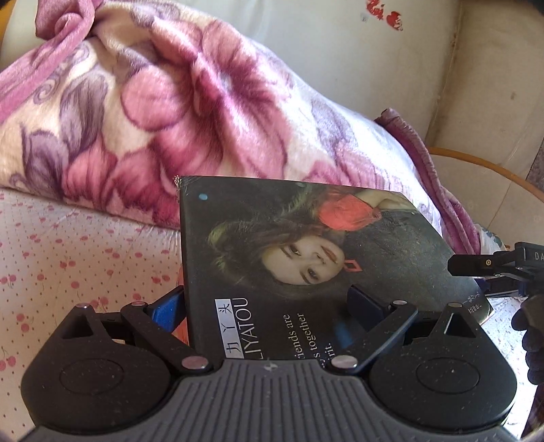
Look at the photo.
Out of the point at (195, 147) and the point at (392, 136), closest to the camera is the point at (195, 147).
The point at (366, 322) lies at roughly 0.114 m from the camera.
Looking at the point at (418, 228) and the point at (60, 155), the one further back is the point at (60, 155).
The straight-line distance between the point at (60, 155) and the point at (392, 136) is 0.908 m.
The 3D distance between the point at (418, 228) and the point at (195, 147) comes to 0.344 m.
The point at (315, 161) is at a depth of 0.444 m.
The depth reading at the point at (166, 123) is 0.366 m.
